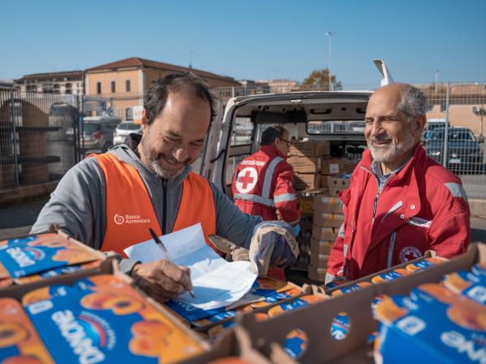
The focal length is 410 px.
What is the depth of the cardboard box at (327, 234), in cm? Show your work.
Endpoints: (311, 232), (337, 234)
Real span ≈ 32.7 cm
Span in the image = √((337 - 311)² + (234 - 232)²) = 26 px
Depth = focal length × real span / span in the image = 410 × 32.7 / 26 = 515.7 cm
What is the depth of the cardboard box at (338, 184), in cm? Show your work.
Endpoints: (326, 184), (349, 184)
Real span ≈ 29.9 cm
Span in the image = 349 - 326 = 23 px
Depth = focal length × real span / span in the image = 410 × 29.9 / 23 = 533.0 cm
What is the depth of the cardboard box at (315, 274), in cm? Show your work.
Endpoints: (307, 270), (325, 274)
Real span ≈ 24.3 cm
Span in the image = √((325 - 307)² + (274 - 270)²) = 18 px
Depth = focal length × real span / span in the image = 410 × 24.3 / 18 = 553.5 cm
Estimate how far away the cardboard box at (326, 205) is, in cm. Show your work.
Endpoints: (313, 203), (342, 204)
Real span ≈ 36.5 cm
Span in the image = √((342 - 313)² + (204 - 203)²) = 29 px
Depth = focal length × real span / span in the image = 410 × 36.5 / 29 = 516.0 cm
